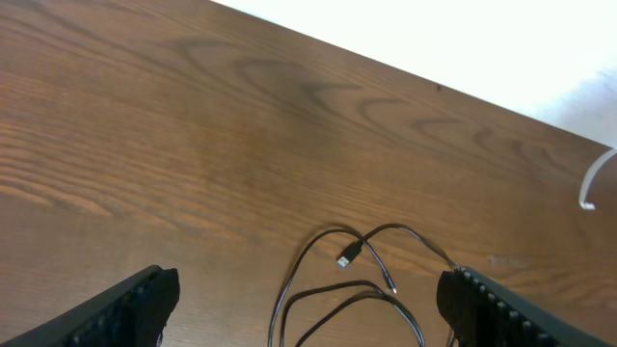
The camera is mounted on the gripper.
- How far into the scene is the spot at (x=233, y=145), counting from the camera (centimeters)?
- Approx. 43.3 centimeters.
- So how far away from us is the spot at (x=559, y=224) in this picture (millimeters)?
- Approx. 584 millimeters.
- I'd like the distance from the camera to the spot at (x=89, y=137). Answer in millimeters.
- Approx. 379 millimeters.
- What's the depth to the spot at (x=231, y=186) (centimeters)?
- Approx. 41.6 centimeters.
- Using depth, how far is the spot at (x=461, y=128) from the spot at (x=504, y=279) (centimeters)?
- Approx. 26.7 centimeters.
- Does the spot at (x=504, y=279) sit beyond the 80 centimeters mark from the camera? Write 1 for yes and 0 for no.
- 0
